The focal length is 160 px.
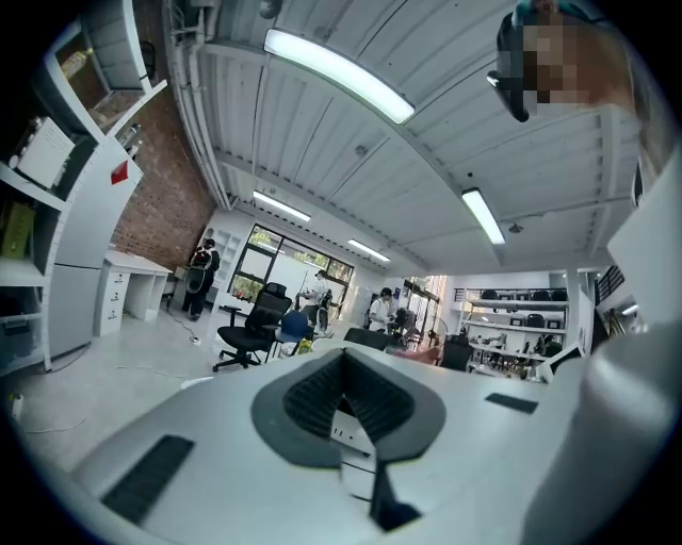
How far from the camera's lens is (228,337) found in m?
1.32

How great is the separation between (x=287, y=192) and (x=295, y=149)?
2.741ft

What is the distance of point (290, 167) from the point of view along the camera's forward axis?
2301 mm

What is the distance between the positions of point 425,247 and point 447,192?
2085mm

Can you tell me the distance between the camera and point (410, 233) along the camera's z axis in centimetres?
312.3

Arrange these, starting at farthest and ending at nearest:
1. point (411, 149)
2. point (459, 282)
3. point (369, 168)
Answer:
point (459, 282), point (369, 168), point (411, 149)

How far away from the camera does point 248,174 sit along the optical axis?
2299 mm

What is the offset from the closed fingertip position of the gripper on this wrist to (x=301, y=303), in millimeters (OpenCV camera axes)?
(-985, 753, 3662)

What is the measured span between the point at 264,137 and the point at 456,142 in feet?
7.86

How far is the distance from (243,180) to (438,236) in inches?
163.51

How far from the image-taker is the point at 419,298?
4670mm

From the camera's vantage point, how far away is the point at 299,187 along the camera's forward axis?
106.74 inches

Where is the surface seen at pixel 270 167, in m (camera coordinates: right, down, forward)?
(-1.240, -1.799, 2.380)

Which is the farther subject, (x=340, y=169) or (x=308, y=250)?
(x=308, y=250)

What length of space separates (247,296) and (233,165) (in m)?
3.13

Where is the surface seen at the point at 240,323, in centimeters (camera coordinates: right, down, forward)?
(-245.1, 127.5, 341.9)

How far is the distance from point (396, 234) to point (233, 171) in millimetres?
3657

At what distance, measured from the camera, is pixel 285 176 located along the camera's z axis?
253.3 centimetres

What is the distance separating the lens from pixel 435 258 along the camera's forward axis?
147.91 inches

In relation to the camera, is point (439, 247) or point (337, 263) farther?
point (337, 263)

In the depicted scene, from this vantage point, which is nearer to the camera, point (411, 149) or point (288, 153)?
point (411, 149)

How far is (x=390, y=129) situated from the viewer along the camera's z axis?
108.3cm

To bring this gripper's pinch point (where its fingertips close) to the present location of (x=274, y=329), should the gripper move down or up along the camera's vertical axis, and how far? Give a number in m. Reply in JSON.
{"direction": "down", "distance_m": 0.547}

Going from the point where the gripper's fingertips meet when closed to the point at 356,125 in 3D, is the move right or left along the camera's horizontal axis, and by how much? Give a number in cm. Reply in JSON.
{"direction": "right", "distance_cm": 15.3}

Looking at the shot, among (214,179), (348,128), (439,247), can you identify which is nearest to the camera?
(348,128)

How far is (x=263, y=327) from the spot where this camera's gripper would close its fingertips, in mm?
1623

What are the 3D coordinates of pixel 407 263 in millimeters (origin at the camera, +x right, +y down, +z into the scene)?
(1782, -195, 4142)
